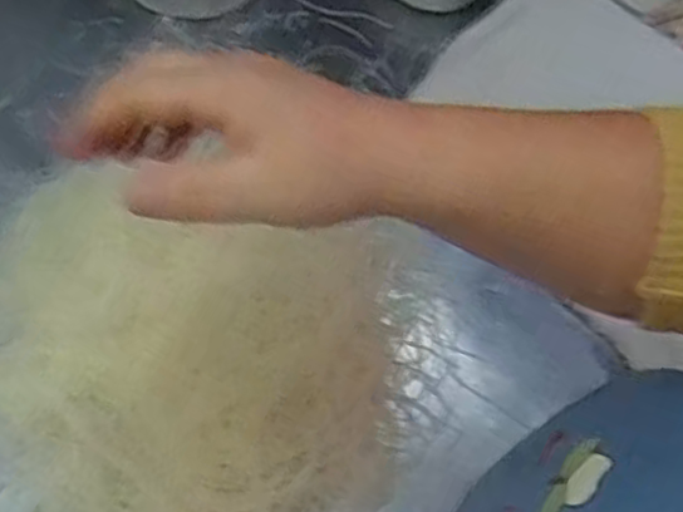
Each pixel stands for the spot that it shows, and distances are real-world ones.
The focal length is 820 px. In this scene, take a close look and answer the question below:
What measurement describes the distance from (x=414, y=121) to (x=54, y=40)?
1.780 feet

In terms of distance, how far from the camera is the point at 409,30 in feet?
2.563

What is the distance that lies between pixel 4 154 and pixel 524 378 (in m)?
0.463

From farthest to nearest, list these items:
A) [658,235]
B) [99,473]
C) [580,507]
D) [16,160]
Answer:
[16,160], [99,473], [658,235], [580,507]

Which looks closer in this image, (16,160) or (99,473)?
(99,473)

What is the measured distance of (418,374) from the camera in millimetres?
619

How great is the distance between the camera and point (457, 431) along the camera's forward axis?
1.967 ft

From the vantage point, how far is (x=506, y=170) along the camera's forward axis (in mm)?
333

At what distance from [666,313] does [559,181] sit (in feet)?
0.253

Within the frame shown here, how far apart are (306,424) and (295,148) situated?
27.6 cm

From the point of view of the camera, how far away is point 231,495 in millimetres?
517

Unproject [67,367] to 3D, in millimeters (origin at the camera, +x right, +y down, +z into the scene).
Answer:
(-187, 76, 547)

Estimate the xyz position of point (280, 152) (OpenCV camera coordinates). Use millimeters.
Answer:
(-23, -38, 303)

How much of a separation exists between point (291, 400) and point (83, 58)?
407 millimetres

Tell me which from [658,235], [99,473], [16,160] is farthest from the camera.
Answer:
[16,160]

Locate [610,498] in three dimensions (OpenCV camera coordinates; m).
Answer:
(0.083, 0.076, 0.261)

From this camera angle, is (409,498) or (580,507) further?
(409,498)

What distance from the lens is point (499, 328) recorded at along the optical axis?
0.637m

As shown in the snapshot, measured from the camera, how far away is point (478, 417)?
604 millimetres

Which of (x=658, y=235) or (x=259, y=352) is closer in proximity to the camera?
(x=658, y=235)

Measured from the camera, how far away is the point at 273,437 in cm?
53.2

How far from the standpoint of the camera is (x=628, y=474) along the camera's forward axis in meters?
0.265

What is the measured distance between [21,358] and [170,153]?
0.264 m
